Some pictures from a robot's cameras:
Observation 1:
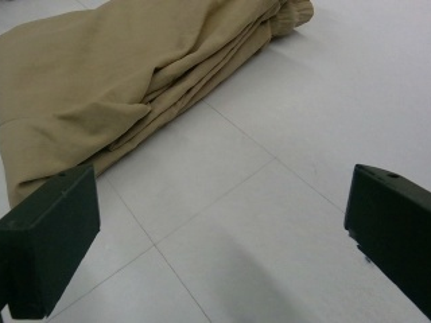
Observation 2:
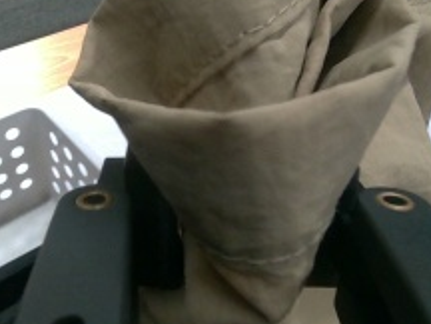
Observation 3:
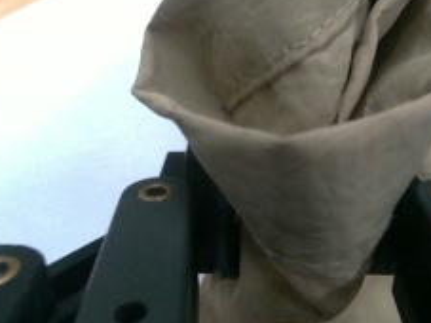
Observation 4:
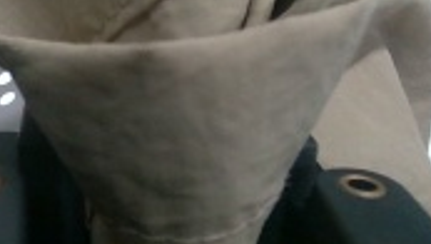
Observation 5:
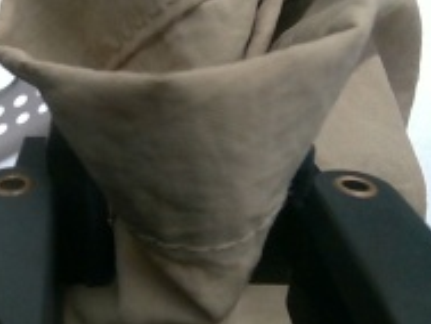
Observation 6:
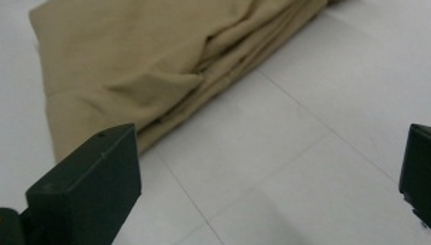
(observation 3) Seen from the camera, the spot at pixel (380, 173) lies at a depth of 7 centimetres.
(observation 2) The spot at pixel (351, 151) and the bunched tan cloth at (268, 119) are 2 centimetres apart.
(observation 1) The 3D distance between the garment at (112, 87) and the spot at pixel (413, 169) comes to 20 centimetres.
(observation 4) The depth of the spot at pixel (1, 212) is 7 centimetres.
